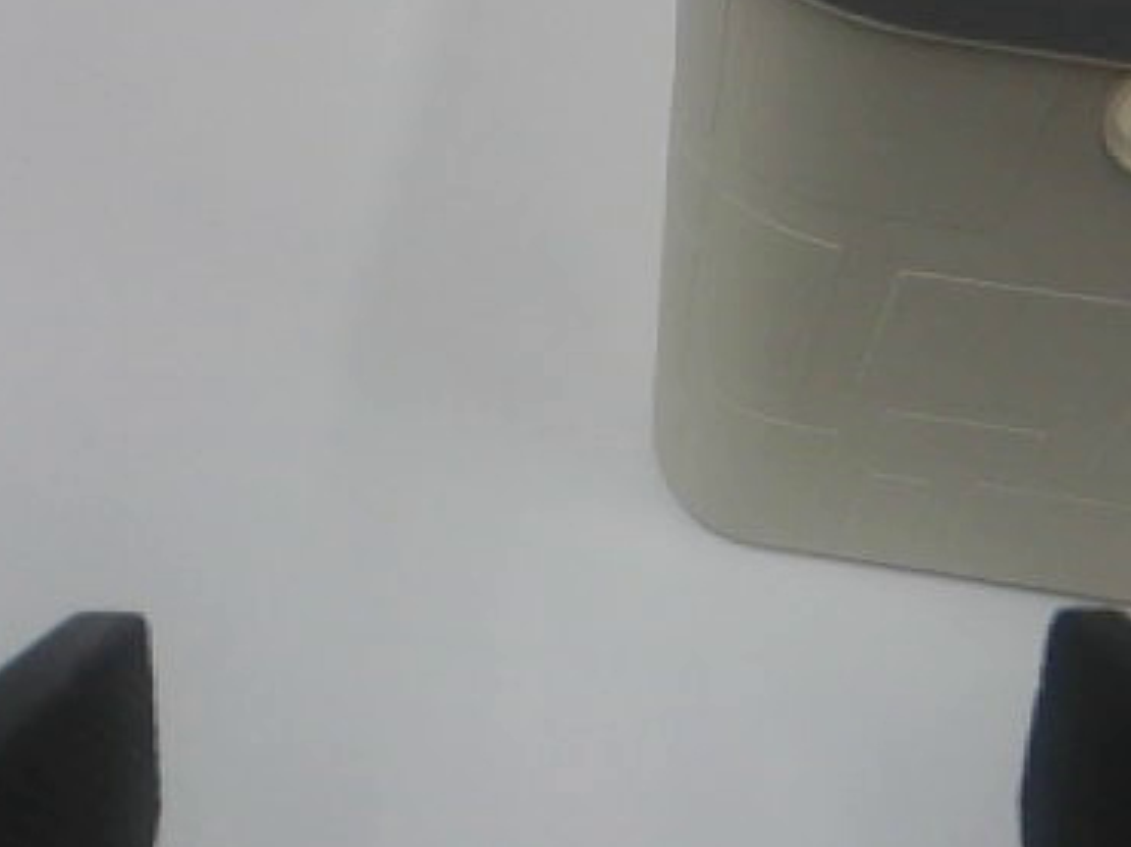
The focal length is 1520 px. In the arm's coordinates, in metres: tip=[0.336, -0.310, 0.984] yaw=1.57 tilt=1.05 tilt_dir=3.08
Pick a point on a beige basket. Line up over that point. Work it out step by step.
Beige basket: pixel (1053, 377)
Going straight down, the gripper lands: below the image
Error right in the image: about 0.115 m
Error up in the image: about 0.143 m
Image right, in the arm's axes = (cos(yaw), sin(yaw)) = (cos(1.57), sin(1.57)) = (0.001, 1.000)
Image up, in the arm's axes = (-sin(yaw), cos(yaw)) = (-1.000, 0.001)
Move = error right * image right + error up * image up = 0.115 * (0.001, 1.000) + 0.143 * (-1.000, 0.001) = (-0.143, 0.115) m
New position = tip + move = (0.336, -0.310) + (-0.143, 0.115) = (0.193, -0.195) m
Distance to move = sqrt((-0.143)^2 + 0.115^2) = 0.184 m
Lined up to begin with (within 0.02 m)? 0.184 >= 0.02, so no
